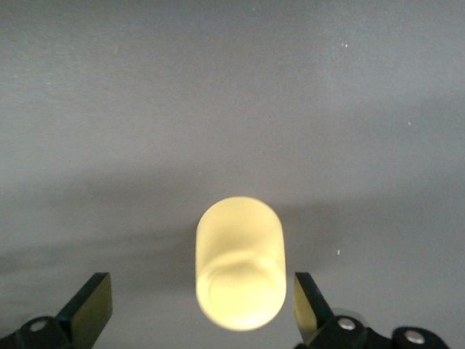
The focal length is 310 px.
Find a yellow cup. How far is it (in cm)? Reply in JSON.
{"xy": [240, 265], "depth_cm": 19.1}
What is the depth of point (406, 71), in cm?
24.0
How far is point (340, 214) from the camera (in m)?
0.268
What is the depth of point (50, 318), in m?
0.110
